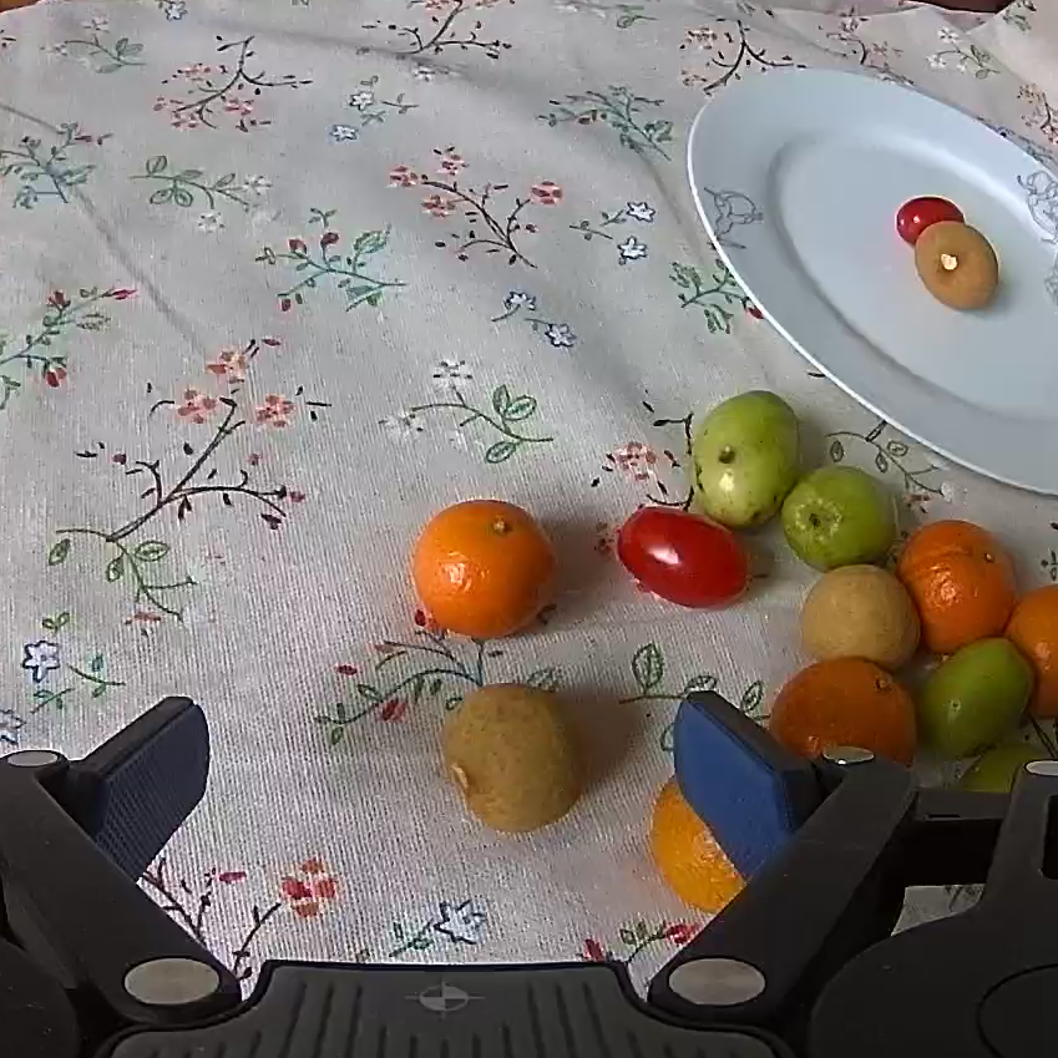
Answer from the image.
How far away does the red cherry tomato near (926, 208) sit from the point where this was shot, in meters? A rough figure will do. Roughly 0.28 meters.
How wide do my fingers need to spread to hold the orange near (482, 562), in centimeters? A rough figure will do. 3 centimeters wide.
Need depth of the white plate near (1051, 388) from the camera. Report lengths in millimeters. I'd estimate 263 millimeters.
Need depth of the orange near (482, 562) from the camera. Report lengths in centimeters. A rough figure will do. That's 19 centimeters.
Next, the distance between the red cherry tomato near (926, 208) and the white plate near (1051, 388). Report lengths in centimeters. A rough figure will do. Somewhere around 7 centimeters.
